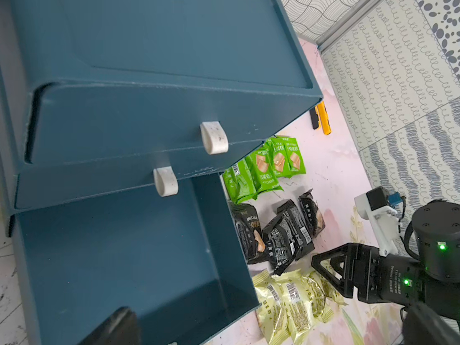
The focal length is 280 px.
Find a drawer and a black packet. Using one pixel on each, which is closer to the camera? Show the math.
Drawer: pixel (134, 248), depth ≈ 29.7 cm
Black packet: pixel (315, 220), depth ≈ 48.1 cm
Depths: 29.7 < 48.1
Closer to the camera: drawer
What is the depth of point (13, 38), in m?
0.106
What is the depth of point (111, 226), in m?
0.292
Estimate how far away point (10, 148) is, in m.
0.146
